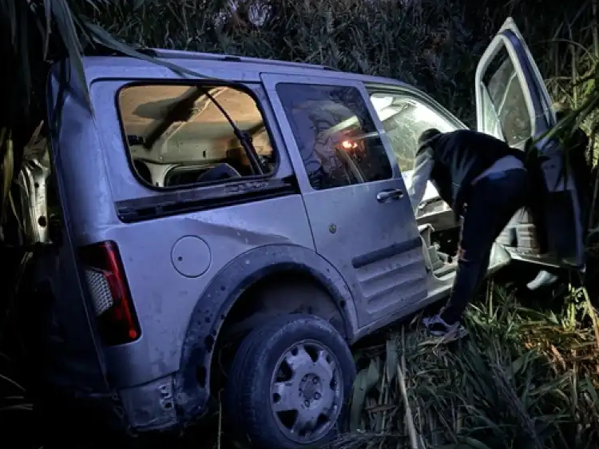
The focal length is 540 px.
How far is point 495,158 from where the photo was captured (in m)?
3.18

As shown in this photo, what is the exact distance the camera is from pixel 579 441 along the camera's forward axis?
87.9 inches

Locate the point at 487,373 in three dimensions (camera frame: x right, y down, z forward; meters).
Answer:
(0.95, 0.75, 2.72)

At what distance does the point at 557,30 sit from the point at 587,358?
8.55 feet

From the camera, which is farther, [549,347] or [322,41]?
[322,41]

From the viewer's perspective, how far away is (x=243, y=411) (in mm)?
2236

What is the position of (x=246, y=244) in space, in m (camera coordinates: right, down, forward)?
(-0.24, 0.09, 2.38)

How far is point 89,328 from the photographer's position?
2.10 meters

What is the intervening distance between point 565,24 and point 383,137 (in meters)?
2.05

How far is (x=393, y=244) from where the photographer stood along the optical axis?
3092 mm

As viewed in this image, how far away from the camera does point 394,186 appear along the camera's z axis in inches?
126

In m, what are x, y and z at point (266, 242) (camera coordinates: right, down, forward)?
(-0.15, 0.08, 2.46)

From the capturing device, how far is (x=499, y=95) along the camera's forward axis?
12.3ft

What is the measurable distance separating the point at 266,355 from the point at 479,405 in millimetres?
1095

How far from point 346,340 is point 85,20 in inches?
77.8

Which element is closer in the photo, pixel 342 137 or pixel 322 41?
pixel 342 137

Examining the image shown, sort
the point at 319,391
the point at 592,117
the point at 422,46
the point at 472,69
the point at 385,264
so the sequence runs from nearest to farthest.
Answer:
the point at 319,391 < the point at 385,264 < the point at 592,117 < the point at 472,69 < the point at 422,46

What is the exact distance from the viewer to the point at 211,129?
324 centimetres

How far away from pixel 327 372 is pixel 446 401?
2.14 feet

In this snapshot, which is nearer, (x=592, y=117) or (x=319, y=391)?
(x=319, y=391)

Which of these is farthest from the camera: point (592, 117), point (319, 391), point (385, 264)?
point (592, 117)

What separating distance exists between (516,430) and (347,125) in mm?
1798

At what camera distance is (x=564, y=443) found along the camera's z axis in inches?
88.7
